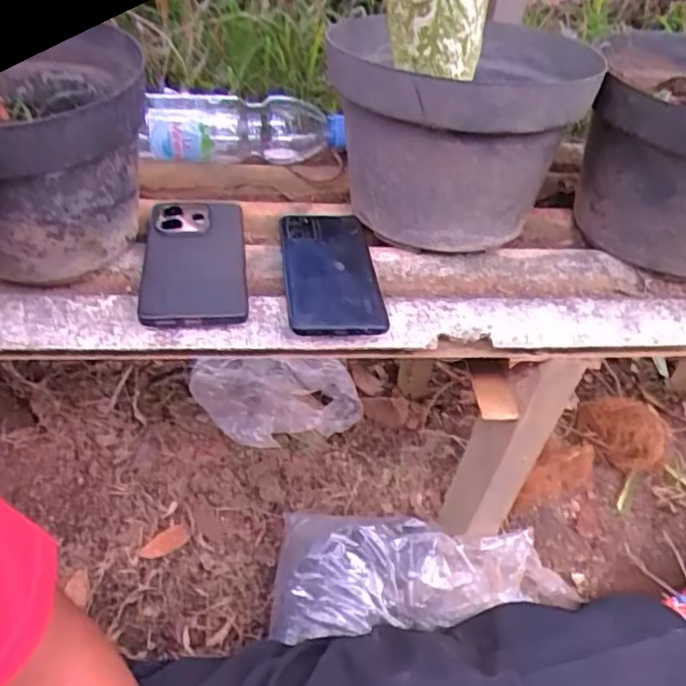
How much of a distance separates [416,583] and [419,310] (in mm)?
362

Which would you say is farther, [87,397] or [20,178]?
[87,397]

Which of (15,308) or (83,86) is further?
(83,86)

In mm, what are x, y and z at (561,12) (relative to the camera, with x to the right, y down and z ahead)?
(505, -763, 1474)

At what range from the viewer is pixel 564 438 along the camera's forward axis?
0.96 m

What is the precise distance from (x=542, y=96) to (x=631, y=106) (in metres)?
0.08

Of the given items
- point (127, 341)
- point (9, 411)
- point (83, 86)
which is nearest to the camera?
point (127, 341)

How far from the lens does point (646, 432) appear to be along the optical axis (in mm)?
910

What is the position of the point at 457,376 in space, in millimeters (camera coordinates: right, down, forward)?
(195, 56, 1084)

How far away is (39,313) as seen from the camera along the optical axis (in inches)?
18.52

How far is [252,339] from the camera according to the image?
480 millimetres

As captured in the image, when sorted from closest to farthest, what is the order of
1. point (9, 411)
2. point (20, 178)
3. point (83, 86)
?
point (20, 178) < point (83, 86) < point (9, 411)

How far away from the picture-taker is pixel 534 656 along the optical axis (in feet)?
2.01

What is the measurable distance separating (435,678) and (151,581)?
16.25 inches

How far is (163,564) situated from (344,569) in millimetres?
245

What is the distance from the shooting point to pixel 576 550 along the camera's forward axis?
86.1 centimetres

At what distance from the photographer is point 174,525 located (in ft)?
2.78

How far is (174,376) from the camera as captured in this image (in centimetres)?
106.2

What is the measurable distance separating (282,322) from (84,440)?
1.970 ft

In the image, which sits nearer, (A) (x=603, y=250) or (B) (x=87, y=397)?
(A) (x=603, y=250)

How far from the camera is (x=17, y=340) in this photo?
46.1cm

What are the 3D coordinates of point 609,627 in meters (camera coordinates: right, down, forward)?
(0.281, 0.299, 0.672)

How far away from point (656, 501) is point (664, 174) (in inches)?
23.30
